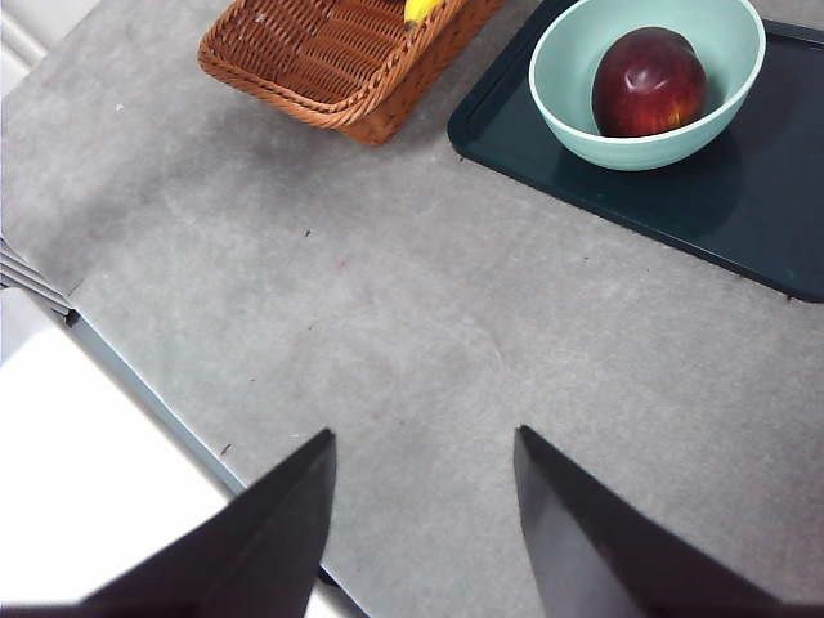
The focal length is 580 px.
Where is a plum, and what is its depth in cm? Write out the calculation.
Pixel: (649, 81)
Edges: (594, 82), (704, 82)
Span in pixels = 704 - 594 = 110 px
Actual span ≈ 5.7 cm
Depth = focal length × actual span / span in pixels = 580 × 5.7 / 110 = 30.1 cm
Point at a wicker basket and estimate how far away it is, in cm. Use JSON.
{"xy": [343, 59], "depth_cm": 47.7}
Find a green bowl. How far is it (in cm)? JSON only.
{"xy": [565, 79], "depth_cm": 35.8}
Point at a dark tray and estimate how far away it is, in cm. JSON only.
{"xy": [720, 205], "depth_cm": 32.4}
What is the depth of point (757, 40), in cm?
29.3
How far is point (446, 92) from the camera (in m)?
0.436
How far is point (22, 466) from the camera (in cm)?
41.3
